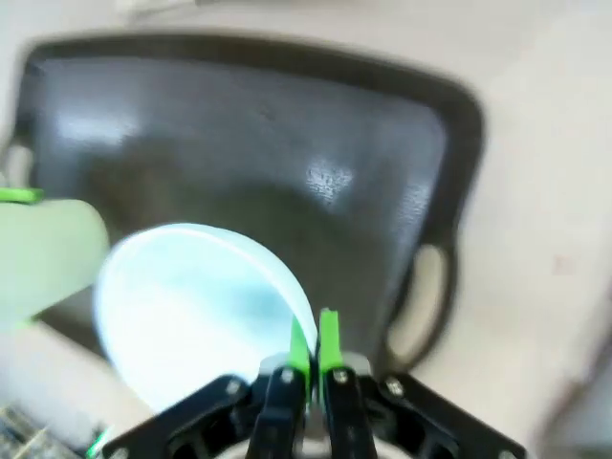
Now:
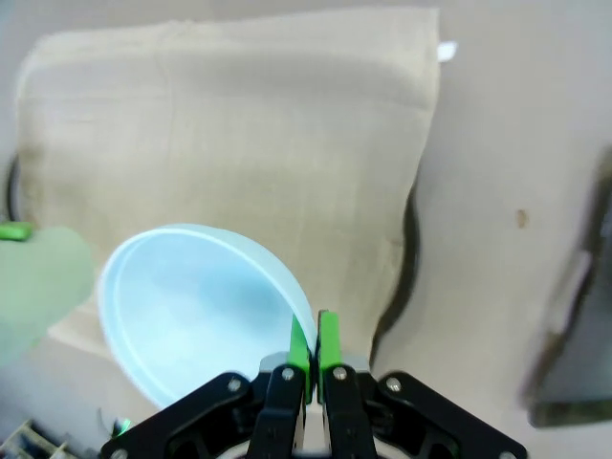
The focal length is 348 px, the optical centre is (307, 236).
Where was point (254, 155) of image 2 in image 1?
[281, 168]
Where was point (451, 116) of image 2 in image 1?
[502, 146]
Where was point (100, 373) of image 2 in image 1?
[88, 380]
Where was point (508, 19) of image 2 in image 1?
[567, 48]
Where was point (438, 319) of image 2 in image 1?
[461, 363]
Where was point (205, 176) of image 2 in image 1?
[221, 185]
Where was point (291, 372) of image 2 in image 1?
on the gripper
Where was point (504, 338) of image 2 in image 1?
[524, 385]
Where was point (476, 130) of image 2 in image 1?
[526, 165]
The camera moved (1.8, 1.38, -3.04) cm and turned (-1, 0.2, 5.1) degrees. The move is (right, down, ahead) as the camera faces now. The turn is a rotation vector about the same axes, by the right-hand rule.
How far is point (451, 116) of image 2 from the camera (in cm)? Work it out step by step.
Same point in image 1: (502, 146)
Lens distortion: too large to triangulate
Depth by eye ~ 23.4 cm
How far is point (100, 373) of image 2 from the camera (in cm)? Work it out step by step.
Same point in image 1: (88, 380)
Lens distortion: too large to triangulate
Depth by eye ~ 37.0 cm
